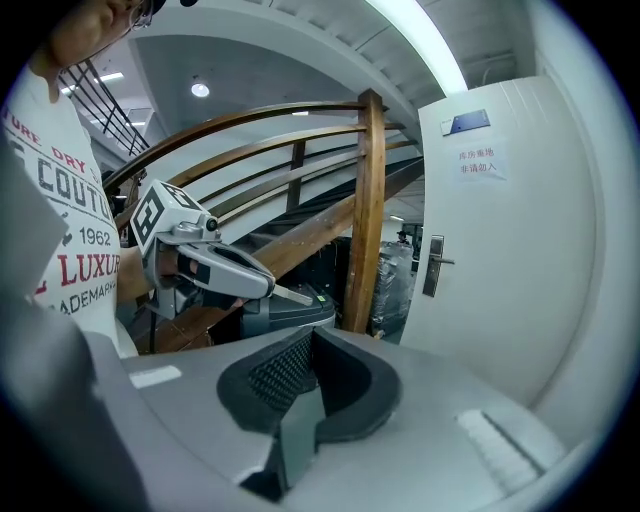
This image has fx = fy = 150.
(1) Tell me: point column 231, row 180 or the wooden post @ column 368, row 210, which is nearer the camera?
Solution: the wooden post @ column 368, row 210
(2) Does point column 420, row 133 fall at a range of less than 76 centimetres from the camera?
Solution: no
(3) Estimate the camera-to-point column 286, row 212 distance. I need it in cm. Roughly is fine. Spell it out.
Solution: two hundred twelve centimetres
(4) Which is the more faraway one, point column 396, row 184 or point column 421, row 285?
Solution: point column 396, row 184
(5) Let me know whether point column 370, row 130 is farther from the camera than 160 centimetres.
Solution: no
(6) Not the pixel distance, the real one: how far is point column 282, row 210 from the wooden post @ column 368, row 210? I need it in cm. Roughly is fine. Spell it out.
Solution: one hundred fifty-seven centimetres
